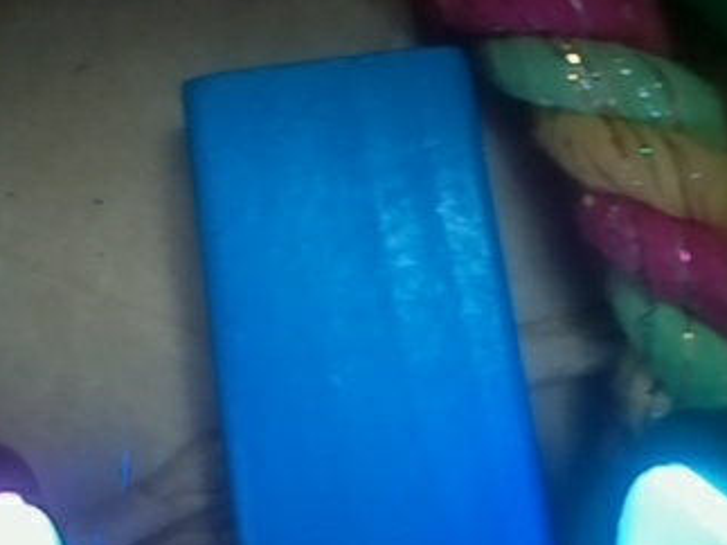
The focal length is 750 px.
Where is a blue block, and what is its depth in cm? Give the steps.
Location: (390, 507)
Endpoints: (222, 401), (518, 355)
Size in the image = √((518 − 222)² + (401 − 355)²) = 300 px
True size ≈ 3.0 cm
Depth = focal length × true size ÷ size in the image = 750 × 3.0 ÷ 300 = 7.5 cm
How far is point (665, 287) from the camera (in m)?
0.079
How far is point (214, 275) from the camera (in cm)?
7.4
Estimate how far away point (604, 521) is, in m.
0.087
